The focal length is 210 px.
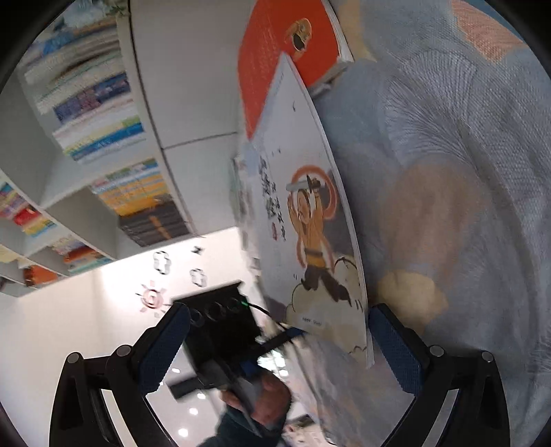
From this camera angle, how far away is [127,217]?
23.05 inches

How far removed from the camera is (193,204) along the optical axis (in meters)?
0.651

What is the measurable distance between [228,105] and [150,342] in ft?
1.458

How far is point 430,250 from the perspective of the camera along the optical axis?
7.0cm

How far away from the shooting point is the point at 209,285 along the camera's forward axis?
1830 mm

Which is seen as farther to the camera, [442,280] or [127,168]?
[127,168]

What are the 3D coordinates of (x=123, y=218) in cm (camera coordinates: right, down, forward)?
(-51.6, -8.0, 57.7)

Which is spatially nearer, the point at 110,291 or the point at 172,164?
the point at 172,164

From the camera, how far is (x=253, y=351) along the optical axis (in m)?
0.201

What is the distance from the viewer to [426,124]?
0.054 metres

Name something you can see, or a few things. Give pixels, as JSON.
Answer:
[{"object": "worktop", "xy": [465, 172]}, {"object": "white picture book", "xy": [310, 224]}, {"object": "orange book", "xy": [286, 45]}]

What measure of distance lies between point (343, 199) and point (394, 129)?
0.156 ft

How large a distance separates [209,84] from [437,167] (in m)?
0.413

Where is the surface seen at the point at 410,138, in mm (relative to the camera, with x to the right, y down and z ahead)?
(52, -40, 63)

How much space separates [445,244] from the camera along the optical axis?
0.062 metres

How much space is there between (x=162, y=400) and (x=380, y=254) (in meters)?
2.376

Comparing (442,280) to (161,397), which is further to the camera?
(161,397)

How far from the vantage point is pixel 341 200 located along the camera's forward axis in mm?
110
